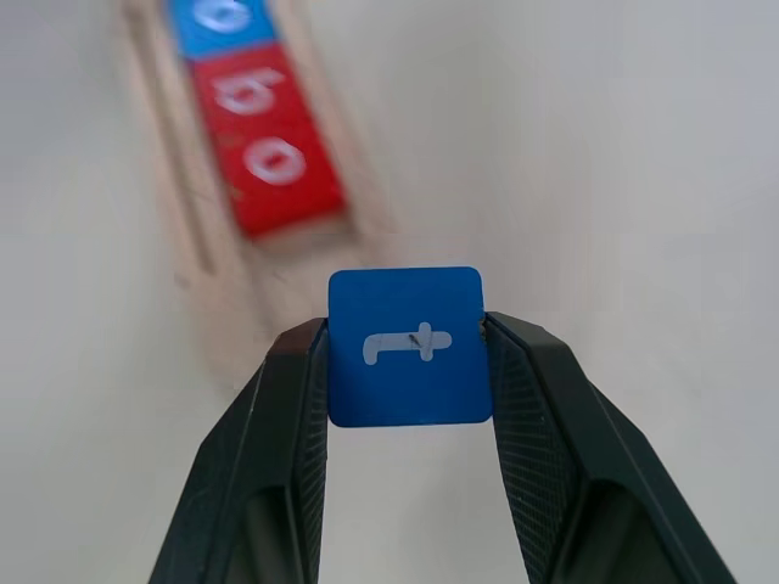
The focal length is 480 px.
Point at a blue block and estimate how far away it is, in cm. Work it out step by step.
Position in the image: (407, 364)
Endpoints: (406, 269), (410, 423)
Size in pixels = √((410 - 406)² + (423 - 269)²) = 154 px
True size ≈ 3.1 cm
Distance = focal length · true size / size in pixels = 480 · 3.1 / 154 = 9.7 cm
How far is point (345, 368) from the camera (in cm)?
9.4
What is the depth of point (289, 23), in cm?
16.1
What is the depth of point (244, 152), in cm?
14.0
